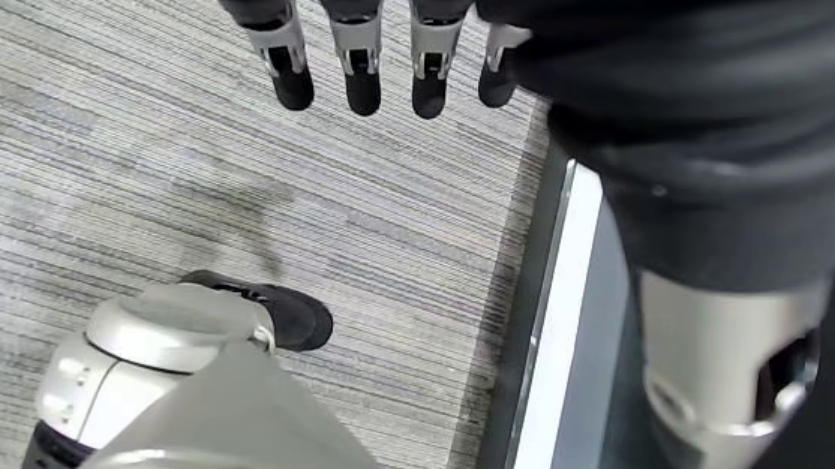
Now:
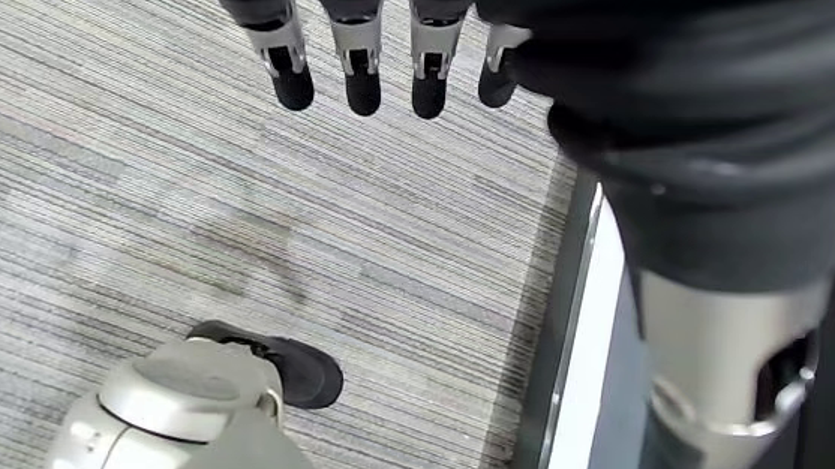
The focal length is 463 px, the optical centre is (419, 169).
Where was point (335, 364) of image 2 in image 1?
[324, 308]
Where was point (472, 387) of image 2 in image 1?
[456, 324]
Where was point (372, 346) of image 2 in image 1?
[360, 290]
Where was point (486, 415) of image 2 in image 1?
[470, 350]
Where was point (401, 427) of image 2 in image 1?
[389, 364]
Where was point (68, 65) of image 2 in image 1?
[27, 9]
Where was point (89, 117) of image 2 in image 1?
[54, 65]
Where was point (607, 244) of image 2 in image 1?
[586, 186]
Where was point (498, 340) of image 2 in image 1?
[480, 281]
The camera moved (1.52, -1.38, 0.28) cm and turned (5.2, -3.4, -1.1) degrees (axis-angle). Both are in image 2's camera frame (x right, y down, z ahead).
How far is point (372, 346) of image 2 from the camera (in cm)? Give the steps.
Match in image 1: (360, 290)
Lens distortion: small
Corrected for the turn = (360, 290) rotated by (-5.2, 3.4, 1.1) degrees = (384, 334)
Shift in x = 384 - 372 = 12 px
Pixels from centre = 384 - 419 = -35 px
Depth = (focal length · move right - pixels from centre · move ahead) / shift = (463 · 1.52 - (-35) · 0.28) / 12 = (703.76 - (-9.8)) / 12 = 713.56 / 12 = 59.5 cm
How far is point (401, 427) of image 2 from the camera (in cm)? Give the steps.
Match in image 1: (389, 364)
Lens distortion: small
Corrected for the turn = (389, 364) rotated by (-5.2, 3.4, 1.1) degrees = (412, 415)
Shift in y = 415 - 427 = -12 px
Pixels from centre = 415 - 169 = 246 px
Depth = (focal length · move down - pixels from centre · move ahead) / shift = (463 · (-1.38) - 246 · 0.28) / (-12) = (-638.94 - 68.88) / (-12) = -707.82 / (-12) = 59.0 cm
